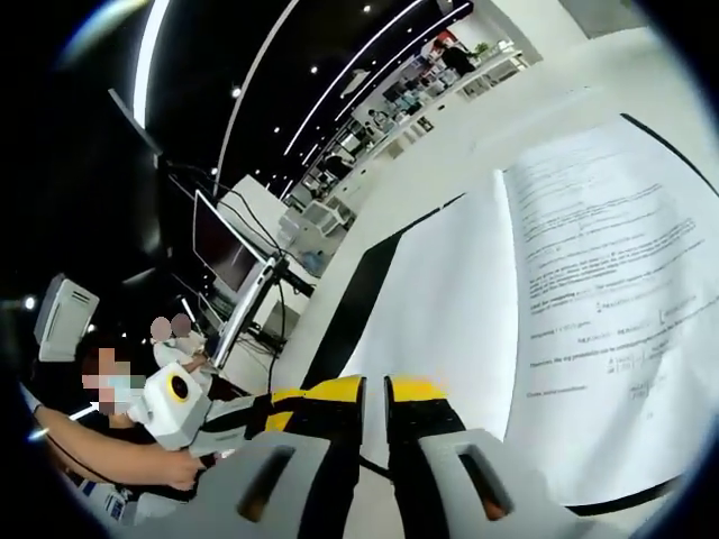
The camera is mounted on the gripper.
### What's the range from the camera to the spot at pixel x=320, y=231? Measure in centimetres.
About 333.5 cm.

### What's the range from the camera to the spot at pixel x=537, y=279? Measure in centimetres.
About 12.2 cm.

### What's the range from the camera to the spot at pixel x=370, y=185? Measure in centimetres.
About 251.9 cm.

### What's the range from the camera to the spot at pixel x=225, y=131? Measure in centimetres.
About 257.4 cm.

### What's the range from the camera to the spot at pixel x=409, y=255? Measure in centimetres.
About 30.2 cm.

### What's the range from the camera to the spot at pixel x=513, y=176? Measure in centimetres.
About 20.0 cm.

